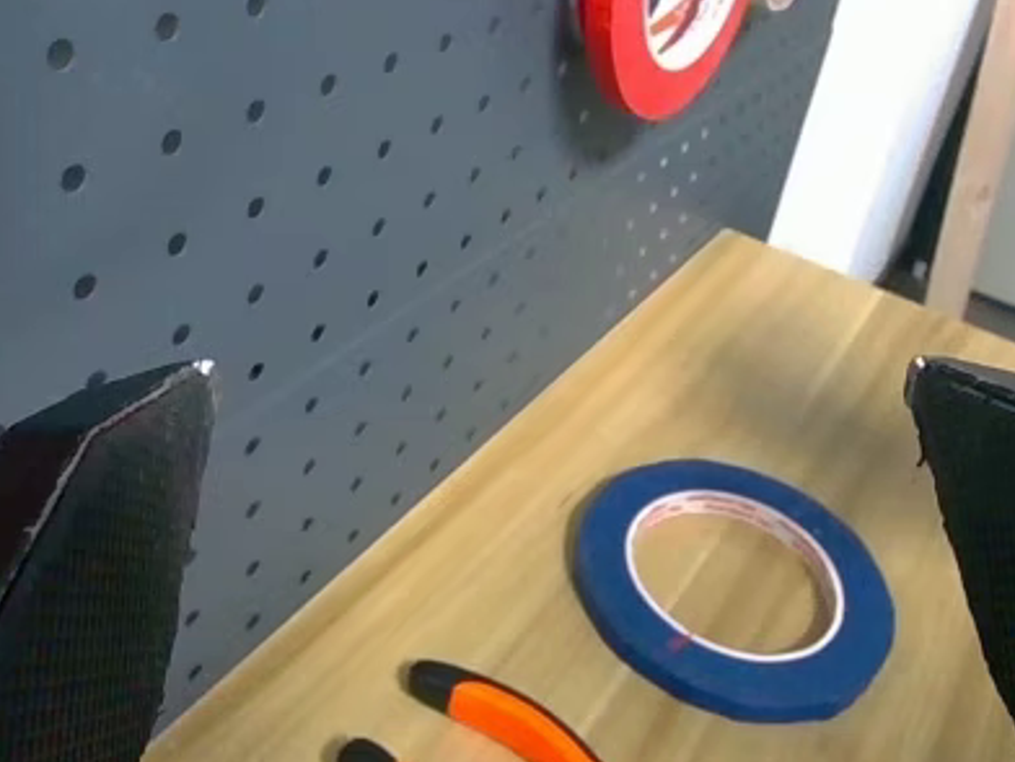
Can you estimate how wide the tape at (x=809, y=682) actually is? [cm] Number only.

11.3

